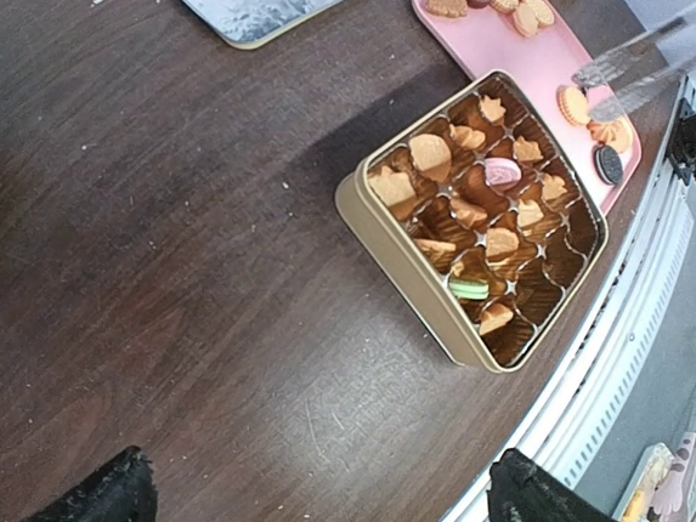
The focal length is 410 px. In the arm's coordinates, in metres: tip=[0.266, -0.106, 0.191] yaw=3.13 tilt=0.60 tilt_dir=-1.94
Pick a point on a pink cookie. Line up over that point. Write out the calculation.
Pink cookie: pixel (503, 174)
Going straight down, the gripper lands at: (258, 379)
Error right in the image ≈ 0.179 m
Error up in the image ≈ 0.151 m
Image right, in the arm's axes = (cos(yaw), sin(yaw)) = (cos(3.13), sin(3.13)) = (-1.000, 0.012)
Image up, in the arm's axes = (-sin(yaw), cos(yaw)) = (-0.012, -1.000)
Move = error right × image right + error up × image up = 0.179 × (-1.000, 0.012) + 0.151 × (-0.012, -1.000) = (-0.181, -0.149) m
Goal = tip + move = (0.266, -0.106) + (-0.181, -0.149) = (0.085, -0.255) m
Distance to move = √((-0.181)² + (-0.149)²) = 0.234 m
Lined up to begin with (within 0.02 m)? 0.234 ≥ 0.02, so no
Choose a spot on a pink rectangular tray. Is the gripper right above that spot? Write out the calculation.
Pink rectangular tray: pixel (481, 40)
Going straight down, the gripper lands at: (258, 379)
Error right in the image ≈ 0.212 m
Error up in the image ≈ 0.320 m
Image right, in the arm's axes = (cos(yaw), sin(yaw)) = (cos(3.13), sin(3.13)) = (-1.000, 0.012)
Image up, in the arm's axes = (-sin(yaw), cos(yaw)) = (-0.012, -1.000)
Move = error right × image right + error up × image up = 0.212 × (-1.000, 0.012) + 0.320 × (-0.012, -1.000) = (-0.216, -0.317) m
Goal = tip + move = (0.266, -0.106) + (-0.216, -0.317) = (0.050, -0.423) m
Distance to move = √((-0.216)² + (-0.317)²) = 0.384 m
Lined up (within 0.02 m)? 0.384 ≥ 0.02, so no
